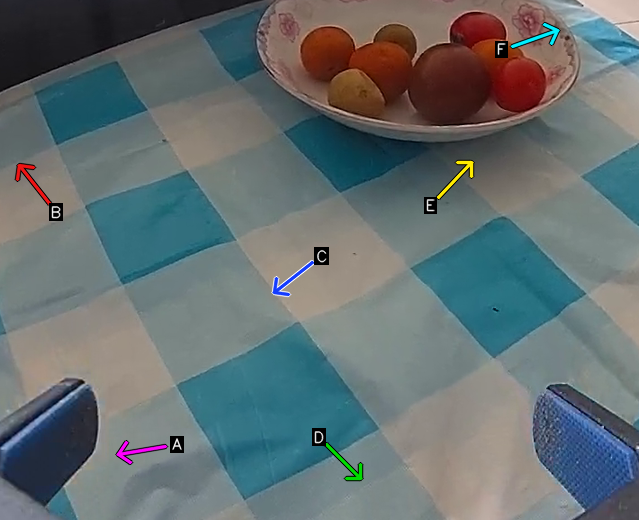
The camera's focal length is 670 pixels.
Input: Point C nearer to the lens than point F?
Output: Yes.
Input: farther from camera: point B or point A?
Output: point B
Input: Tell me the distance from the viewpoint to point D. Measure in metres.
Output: 0.223
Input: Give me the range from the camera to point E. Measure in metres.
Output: 0.329
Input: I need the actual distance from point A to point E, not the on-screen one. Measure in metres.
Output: 0.215
